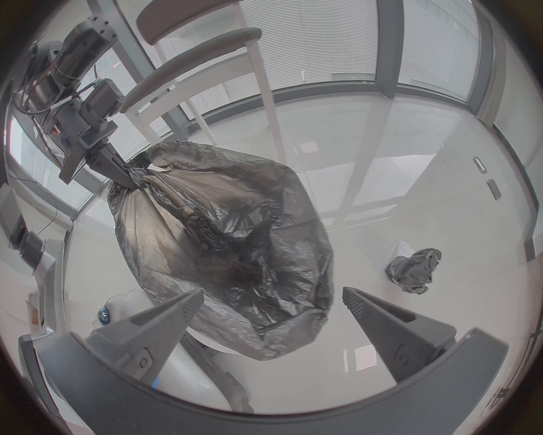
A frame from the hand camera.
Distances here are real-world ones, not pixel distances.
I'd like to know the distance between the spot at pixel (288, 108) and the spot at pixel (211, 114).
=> 0.508 m
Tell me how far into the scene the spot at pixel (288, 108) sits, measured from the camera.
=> 0.749 m
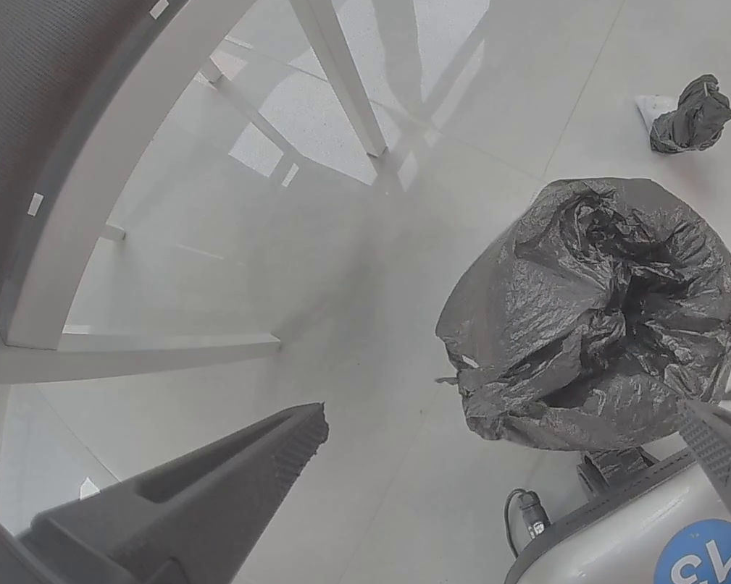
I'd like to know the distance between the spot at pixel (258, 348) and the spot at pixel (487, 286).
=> 0.344 m
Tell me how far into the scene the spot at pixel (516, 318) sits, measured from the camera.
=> 0.260 m
